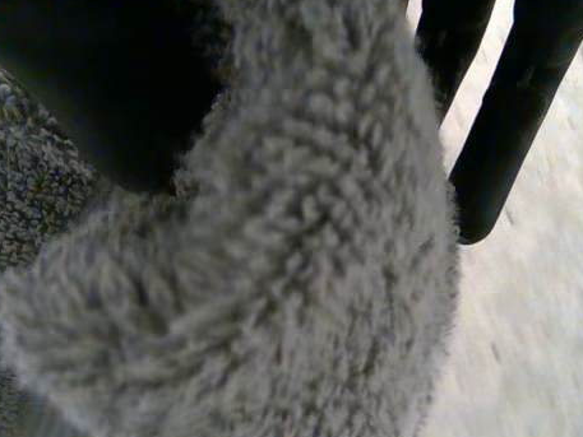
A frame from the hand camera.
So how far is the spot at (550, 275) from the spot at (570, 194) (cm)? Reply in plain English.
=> A string stretched from the spot at (550, 275) to the spot at (570, 194) would measure 9.9 cm.
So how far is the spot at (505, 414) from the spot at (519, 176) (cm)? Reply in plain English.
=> A string stretched from the spot at (505, 414) to the spot at (519, 176) would measure 24.6 cm.
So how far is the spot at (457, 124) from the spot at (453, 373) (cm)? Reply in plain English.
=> A string stretched from the spot at (457, 124) to the spot at (453, 373) would measure 26.6 cm.
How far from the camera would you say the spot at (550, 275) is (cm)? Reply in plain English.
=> From the lens, the spot at (550, 275) is about 49.3 cm away.
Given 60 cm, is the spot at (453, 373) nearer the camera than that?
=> yes
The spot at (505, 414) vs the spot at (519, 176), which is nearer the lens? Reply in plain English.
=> When the spot at (505, 414) and the spot at (519, 176) are compared by distance to the camera, the closer is the spot at (505, 414).
